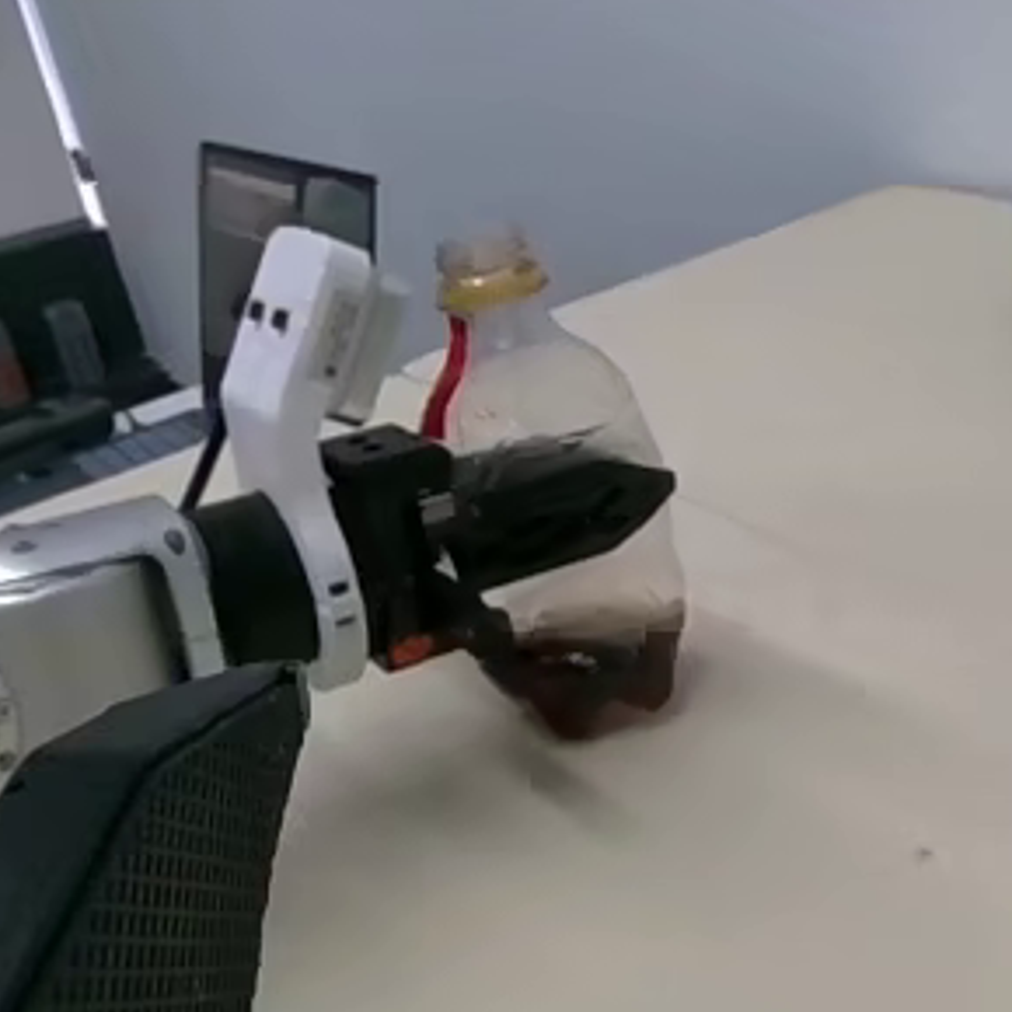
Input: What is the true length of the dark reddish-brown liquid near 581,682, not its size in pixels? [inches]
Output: 2.1
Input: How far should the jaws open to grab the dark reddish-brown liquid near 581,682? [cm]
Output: 3.1
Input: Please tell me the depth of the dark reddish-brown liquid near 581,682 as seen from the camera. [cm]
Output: 42.5
